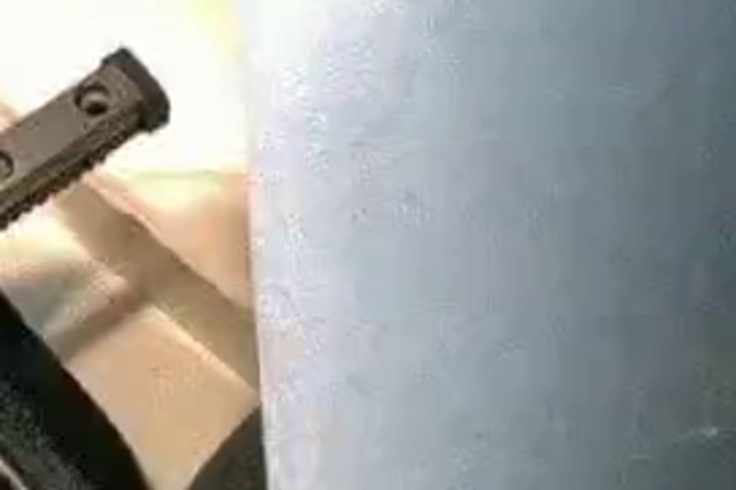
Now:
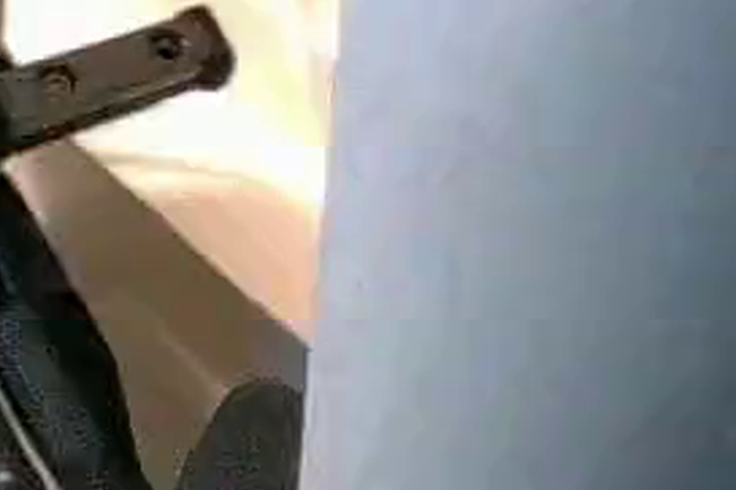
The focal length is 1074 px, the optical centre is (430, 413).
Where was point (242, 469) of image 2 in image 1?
on the gripper
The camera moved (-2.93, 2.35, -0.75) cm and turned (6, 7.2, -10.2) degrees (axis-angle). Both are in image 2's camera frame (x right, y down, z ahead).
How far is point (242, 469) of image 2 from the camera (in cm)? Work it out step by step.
Match in image 1: it moves with the camera, so can't triangulate
Estimated depth ~ 8.2 cm
